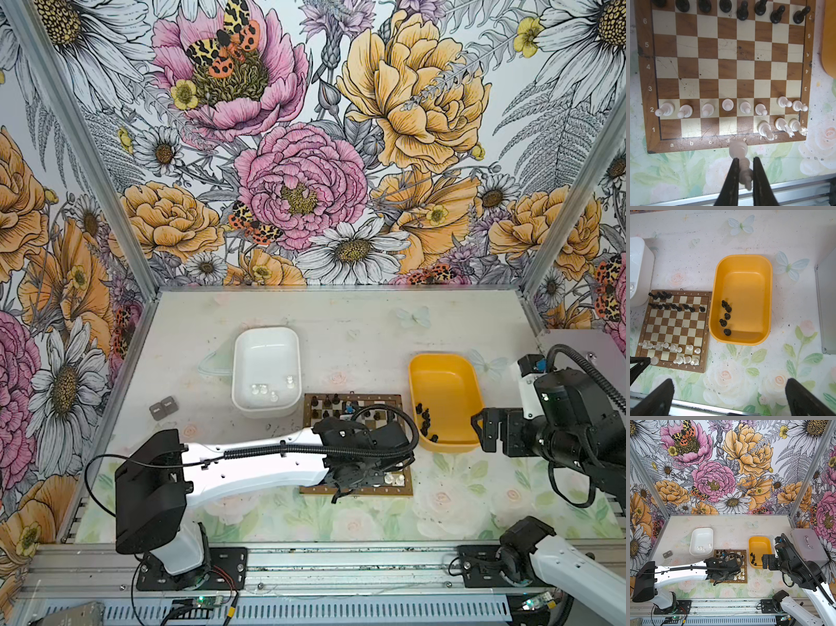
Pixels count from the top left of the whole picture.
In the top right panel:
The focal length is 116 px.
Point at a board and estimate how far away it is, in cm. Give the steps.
Location: (728, 71)
Opposite edges: (640, 76), (810, 76)
Span in pixels = 810 - 640 = 170 px
True span ~ 23.9 cm
Depth = focal length * true span / span in pixels = 116 * 23.9 / 170 = 16.3 cm
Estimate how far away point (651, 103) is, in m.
0.15
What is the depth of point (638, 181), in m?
0.17
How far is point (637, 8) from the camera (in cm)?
13.7
